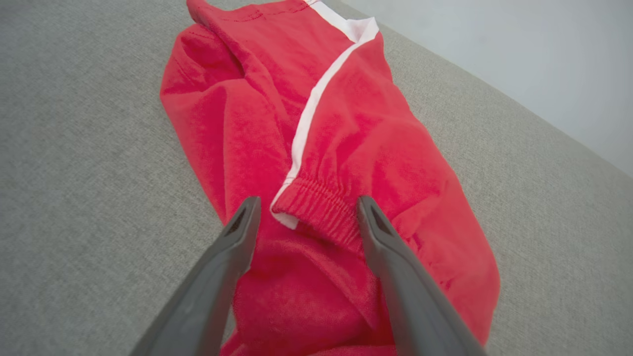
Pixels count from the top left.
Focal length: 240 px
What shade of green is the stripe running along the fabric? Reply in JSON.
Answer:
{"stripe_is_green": false, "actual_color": "white"}
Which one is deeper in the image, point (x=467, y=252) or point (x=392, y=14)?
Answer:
point (x=392, y=14)
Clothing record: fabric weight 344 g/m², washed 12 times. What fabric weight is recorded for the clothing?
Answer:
The recorded fabric weight is 344 g/m².
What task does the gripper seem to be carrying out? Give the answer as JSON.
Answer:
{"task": "grasping or handling a piece of clothing, perhaps to fold or straighten it"}
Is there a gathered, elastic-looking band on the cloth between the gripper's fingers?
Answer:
Yes, there is.
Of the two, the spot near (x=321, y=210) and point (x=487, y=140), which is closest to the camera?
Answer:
the spot near (x=321, y=210)
